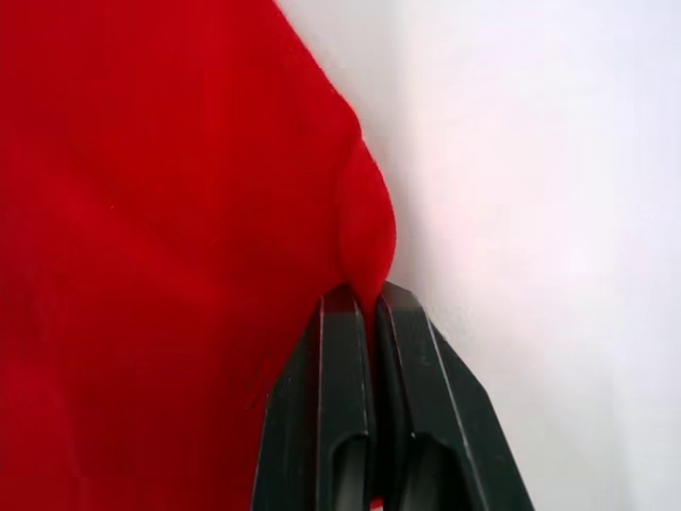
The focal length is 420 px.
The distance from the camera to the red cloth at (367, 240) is 92mm.
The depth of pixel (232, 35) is 104mm.
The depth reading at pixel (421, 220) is 98mm.
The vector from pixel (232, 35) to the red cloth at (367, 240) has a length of 62mm.
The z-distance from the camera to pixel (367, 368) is 64mm.
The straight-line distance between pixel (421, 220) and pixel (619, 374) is 55mm.
